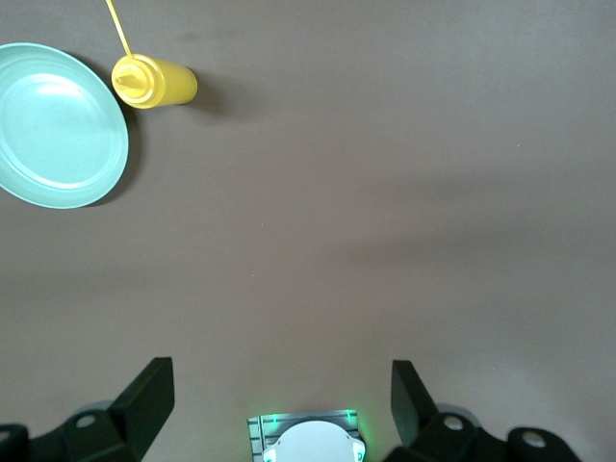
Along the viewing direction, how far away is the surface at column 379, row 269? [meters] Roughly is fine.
Roughly 0.58 m
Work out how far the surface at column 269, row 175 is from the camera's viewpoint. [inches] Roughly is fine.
Roughly 20 in
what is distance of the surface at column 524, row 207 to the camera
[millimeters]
Roughly 556 mm
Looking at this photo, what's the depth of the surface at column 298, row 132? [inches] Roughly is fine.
Roughly 20 in
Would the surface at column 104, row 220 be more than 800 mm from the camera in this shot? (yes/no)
No
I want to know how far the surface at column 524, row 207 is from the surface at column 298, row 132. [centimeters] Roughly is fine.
Roughly 35 cm
